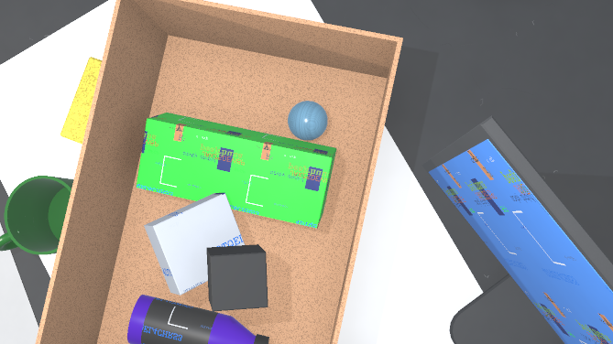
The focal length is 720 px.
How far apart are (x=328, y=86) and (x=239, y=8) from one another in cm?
18.7

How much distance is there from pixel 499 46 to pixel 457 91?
0.218ft

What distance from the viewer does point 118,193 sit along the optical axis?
2.497 ft

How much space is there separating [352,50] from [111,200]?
290mm

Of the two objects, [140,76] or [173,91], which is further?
[173,91]

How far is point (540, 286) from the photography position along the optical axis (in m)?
0.590

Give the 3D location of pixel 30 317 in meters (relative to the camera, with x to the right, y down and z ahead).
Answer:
(-0.556, 0.295, 1.437)

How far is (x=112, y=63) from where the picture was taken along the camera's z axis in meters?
0.662

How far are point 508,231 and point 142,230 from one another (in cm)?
42.0

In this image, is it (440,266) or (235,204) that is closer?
(235,204)

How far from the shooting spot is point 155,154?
2.401 ft

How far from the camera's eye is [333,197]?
2.603ft

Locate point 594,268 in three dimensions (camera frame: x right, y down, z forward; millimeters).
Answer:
(154, 52, 399)

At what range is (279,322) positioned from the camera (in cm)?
78.8

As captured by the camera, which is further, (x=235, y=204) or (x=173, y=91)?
(x=173, y=91)

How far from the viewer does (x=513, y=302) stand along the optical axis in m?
0.769

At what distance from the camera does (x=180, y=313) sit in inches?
29.56
